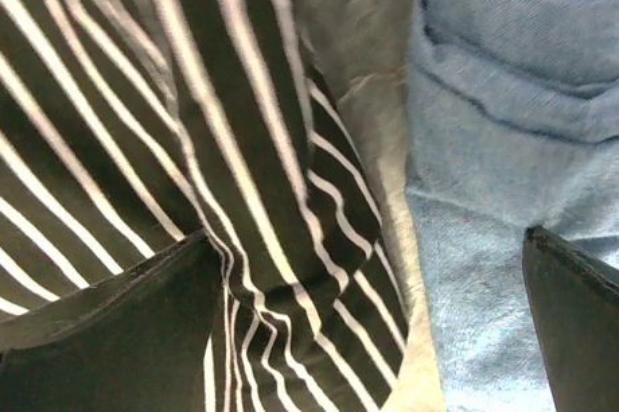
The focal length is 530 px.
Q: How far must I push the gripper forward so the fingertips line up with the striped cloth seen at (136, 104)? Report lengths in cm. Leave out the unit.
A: 1.5
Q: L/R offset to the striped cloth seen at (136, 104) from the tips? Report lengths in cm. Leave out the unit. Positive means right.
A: -5.7
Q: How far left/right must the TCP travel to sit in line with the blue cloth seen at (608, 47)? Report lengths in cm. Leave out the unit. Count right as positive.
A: +5.3
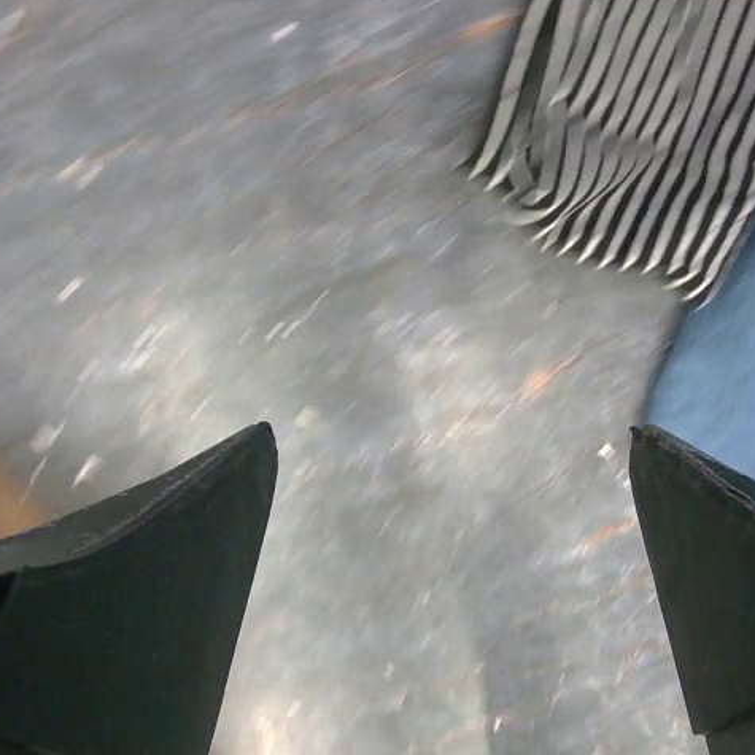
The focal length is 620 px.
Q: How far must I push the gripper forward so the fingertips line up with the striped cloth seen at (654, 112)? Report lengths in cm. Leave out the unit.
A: 18.0
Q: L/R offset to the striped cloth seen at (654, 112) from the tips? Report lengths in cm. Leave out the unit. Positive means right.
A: +8.9
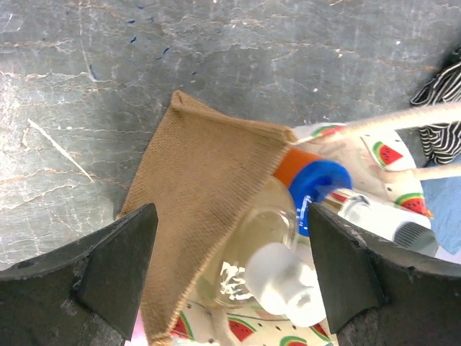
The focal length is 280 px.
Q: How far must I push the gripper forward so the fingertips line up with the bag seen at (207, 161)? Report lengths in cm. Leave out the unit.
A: 4.6
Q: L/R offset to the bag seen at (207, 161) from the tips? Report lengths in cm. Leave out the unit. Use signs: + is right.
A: -1.6
